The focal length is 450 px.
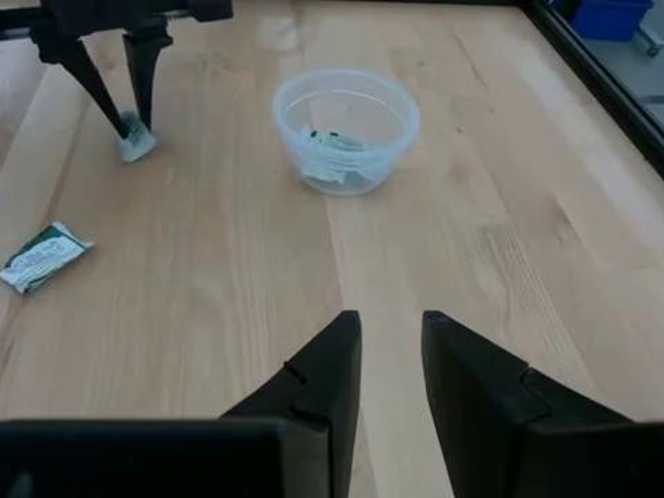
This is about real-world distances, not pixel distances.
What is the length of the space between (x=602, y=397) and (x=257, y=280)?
221 mm

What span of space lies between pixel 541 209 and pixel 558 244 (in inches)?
1.39

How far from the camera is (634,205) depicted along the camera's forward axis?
36.5 centimetres

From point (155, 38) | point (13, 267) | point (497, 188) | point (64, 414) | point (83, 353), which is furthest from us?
point (497, 188)

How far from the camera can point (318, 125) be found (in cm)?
36.3

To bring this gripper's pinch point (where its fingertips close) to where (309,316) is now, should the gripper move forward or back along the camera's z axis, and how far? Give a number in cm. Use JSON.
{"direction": "forward", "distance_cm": 17.0}

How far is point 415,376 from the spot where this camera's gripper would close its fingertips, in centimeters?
16.4

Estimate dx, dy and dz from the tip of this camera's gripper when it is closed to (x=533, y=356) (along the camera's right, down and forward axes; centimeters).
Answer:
(11.0, 4.7, 16.4)

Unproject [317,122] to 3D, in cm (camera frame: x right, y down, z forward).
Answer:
(-1.1, -10.1, 36.1)

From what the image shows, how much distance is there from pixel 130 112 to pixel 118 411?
0.23 metres

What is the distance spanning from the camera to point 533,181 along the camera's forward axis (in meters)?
0.37

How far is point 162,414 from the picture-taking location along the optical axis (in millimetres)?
236

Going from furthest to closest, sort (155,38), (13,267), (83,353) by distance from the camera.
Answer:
(155,38) → (13,267) → (83,353)

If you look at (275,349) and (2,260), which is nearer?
(275,349)

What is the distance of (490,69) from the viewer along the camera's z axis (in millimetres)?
479

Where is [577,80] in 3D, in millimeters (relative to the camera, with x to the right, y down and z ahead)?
(268, -184, 480)

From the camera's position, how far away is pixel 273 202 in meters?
0.33

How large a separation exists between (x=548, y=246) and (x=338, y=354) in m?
0.30

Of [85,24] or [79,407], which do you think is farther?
[85,24]

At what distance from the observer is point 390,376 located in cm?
25.8

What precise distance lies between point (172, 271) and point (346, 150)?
14.8 cm

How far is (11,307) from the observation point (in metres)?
0.27

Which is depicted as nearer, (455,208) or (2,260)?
(2,260)

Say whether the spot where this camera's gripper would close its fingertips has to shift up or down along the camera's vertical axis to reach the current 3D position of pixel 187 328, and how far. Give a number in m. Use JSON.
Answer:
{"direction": "down", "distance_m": 0.028}

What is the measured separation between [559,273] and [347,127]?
198 mm

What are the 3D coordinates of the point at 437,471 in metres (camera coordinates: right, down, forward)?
(0.055, 0.115, 0.228)

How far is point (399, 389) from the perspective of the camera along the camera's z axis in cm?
25.4
